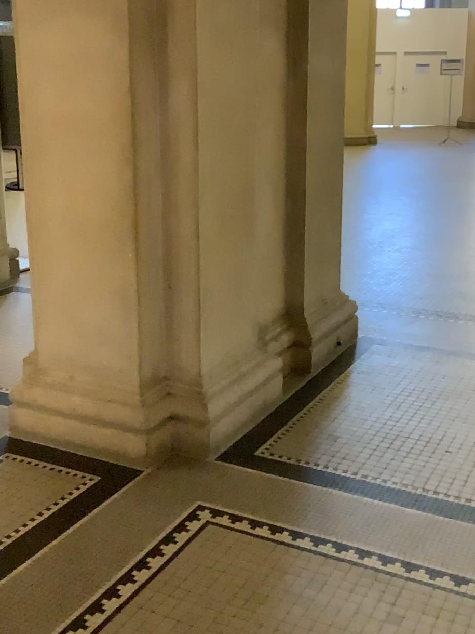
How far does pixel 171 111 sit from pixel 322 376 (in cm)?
168

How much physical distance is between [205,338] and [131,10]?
1.35 meters

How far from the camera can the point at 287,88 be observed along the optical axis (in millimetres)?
4090

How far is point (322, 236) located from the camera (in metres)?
4.52

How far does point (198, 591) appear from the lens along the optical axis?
2576mm

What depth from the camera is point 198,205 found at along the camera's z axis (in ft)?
11.1

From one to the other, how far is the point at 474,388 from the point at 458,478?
3.13ft

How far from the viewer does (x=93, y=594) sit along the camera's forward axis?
256 centimetres

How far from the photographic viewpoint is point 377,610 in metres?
2.48

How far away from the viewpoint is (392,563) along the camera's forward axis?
8.82 feet

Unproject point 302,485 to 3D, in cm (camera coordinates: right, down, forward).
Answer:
(25, 64, 319)

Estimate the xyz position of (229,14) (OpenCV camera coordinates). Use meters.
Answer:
(-0.04, -1.26, 3.35)

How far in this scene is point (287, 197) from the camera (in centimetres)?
428

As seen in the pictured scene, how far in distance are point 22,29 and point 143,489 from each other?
6.08 ft

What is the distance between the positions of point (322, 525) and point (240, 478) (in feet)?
1.48

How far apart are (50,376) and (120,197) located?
0.89m

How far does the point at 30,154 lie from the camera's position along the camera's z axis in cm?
343

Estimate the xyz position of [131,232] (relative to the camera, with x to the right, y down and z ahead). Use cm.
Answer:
(-42, -34, 329)
